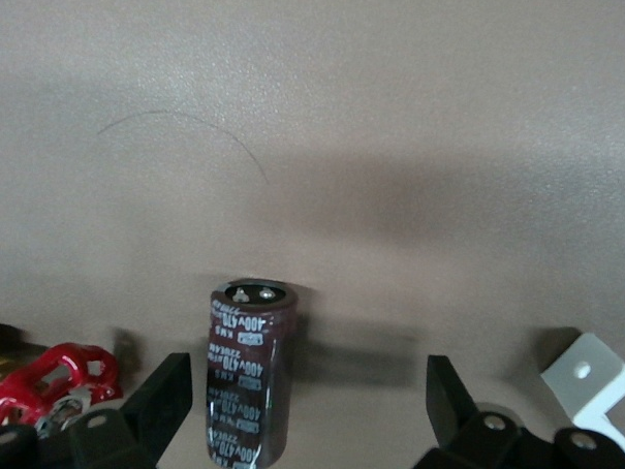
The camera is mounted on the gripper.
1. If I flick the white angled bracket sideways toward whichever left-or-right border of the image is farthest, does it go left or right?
left
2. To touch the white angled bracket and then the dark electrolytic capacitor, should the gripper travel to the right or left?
left
